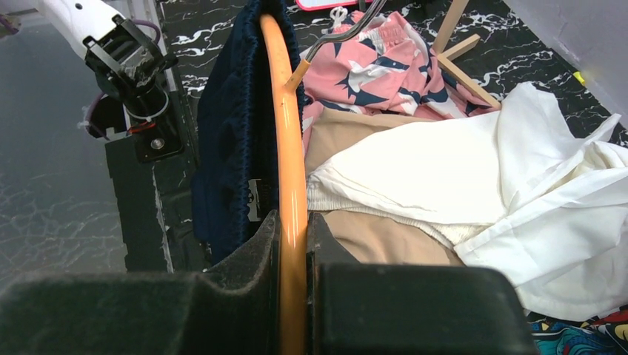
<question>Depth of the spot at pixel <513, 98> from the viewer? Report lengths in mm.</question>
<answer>501 millimetres</answer>
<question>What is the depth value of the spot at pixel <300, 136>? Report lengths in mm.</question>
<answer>139 millimetres</answer>
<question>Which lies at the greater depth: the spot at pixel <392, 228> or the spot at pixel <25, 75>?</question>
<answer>the spot at pixel <25, 75></answer>
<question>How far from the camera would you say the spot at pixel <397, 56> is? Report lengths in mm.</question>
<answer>517 millimetres</answer>
